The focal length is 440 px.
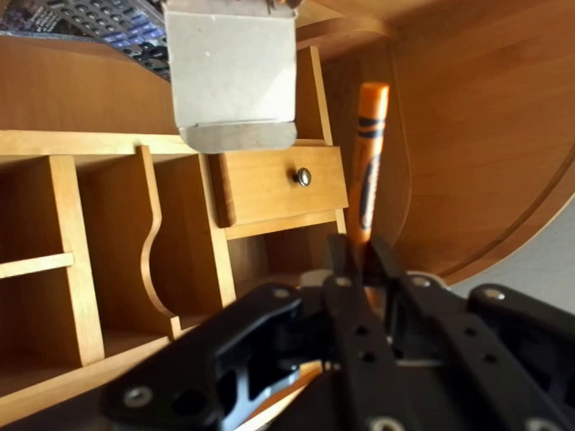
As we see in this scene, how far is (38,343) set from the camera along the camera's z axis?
14.35 inches

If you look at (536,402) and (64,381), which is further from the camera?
(64,381)

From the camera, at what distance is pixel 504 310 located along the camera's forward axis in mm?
116

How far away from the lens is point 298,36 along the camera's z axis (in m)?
0.554

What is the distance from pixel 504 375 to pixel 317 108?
1.662 feet

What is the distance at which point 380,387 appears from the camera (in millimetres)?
79

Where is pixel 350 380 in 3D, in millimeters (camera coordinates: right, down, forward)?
(12, 30, 81)

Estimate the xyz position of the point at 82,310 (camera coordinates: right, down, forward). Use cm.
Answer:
(-15.1, 7.0, 31.8)

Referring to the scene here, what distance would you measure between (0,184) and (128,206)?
4.75 inches

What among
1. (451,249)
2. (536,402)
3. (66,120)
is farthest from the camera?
(451,249)

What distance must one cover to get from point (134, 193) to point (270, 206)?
0.132 meters

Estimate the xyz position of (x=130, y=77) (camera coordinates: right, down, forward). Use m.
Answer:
(-0.193, -0.169, 0.534)

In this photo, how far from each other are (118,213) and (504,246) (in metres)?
0.444

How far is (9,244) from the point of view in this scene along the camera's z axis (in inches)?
14.92

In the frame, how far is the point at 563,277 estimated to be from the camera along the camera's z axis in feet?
1.889

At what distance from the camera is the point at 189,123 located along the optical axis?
0.223 metres

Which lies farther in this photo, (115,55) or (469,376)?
(115,55)

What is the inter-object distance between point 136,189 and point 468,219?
0.405 meters

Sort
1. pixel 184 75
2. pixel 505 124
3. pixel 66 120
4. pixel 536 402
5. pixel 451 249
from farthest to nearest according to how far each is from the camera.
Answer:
pixel 451 249 → pixel 505 124 → pixel 66 120 → pixel 184 75 → pixel 536 402

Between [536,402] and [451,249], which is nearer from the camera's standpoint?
[536,402]

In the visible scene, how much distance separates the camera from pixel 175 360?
94 millimetres

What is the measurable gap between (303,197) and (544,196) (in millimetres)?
277

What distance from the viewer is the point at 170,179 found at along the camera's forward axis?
443 millimetres
